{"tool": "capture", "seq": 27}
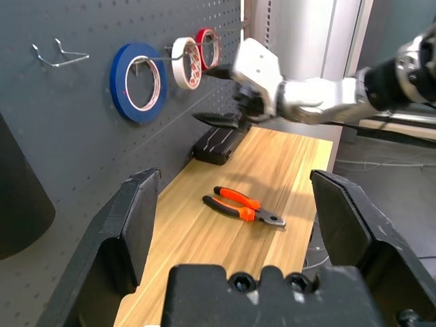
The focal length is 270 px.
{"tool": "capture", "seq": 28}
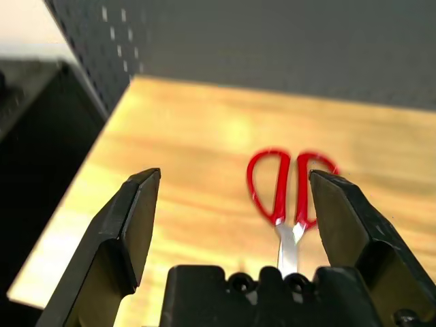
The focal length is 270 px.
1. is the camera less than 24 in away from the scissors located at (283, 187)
yes
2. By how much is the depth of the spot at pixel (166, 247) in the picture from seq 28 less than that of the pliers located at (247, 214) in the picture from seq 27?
8.3 in
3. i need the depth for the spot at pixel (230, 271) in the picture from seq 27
about 15.3 in
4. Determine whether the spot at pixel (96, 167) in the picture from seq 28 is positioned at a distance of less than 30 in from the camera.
yes
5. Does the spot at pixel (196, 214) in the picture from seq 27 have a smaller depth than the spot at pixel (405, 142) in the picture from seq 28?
no
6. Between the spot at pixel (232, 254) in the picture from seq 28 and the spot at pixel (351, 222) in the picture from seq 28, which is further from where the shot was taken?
the spot at pixel (232, 254) in the picture from seq 28
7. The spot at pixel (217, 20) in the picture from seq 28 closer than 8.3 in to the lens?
no
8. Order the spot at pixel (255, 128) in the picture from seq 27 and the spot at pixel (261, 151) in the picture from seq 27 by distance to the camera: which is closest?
the spot at pixel (261, 151) in the picture from seq 27
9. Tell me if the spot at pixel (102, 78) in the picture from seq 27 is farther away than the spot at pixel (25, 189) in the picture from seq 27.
yes
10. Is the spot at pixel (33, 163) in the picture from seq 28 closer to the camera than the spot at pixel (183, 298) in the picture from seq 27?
no
